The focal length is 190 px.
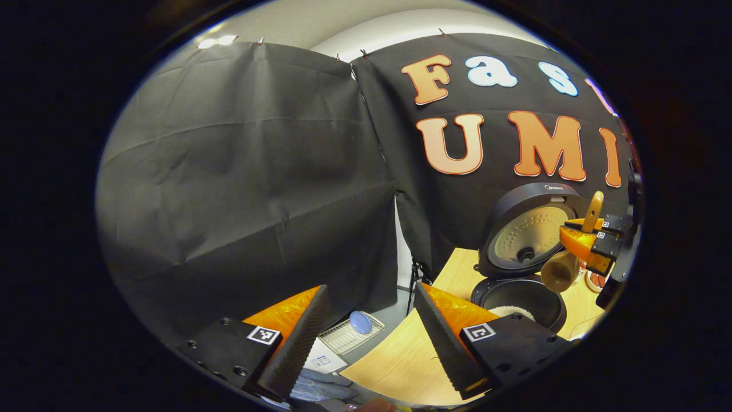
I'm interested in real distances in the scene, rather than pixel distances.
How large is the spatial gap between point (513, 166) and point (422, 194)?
21.36 inches

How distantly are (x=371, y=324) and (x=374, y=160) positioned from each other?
125.9 cm

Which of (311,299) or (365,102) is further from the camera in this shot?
(365,102)

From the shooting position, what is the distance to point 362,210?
0.845 m

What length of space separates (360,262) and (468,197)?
65.7 cm

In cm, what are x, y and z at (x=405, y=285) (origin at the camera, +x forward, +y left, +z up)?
(133.8, -31.2, -71.4)

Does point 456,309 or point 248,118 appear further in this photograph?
point 248,118

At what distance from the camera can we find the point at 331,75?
0.762 m

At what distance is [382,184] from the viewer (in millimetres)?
984

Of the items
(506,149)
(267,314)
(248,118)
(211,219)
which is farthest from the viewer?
(506,149)

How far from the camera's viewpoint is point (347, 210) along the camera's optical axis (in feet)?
2.527

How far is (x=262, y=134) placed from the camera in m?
0.475

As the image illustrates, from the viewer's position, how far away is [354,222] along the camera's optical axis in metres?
0.809

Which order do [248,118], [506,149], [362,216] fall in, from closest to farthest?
[248,118] → [506,149] → [362,216]

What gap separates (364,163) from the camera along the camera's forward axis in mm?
898

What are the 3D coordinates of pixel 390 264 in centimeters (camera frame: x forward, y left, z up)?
(118.9, -16.1, -43.3)

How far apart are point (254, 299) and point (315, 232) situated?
1.183 ft

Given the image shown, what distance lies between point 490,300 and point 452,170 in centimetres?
68.4

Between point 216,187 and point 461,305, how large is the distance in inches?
22.31

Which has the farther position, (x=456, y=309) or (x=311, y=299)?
(x=311, y=299)

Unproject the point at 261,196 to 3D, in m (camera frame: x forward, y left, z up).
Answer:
(0.483, 0.320, 0.040)

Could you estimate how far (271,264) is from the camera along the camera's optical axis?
501mm

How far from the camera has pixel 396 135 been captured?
3.142 ft
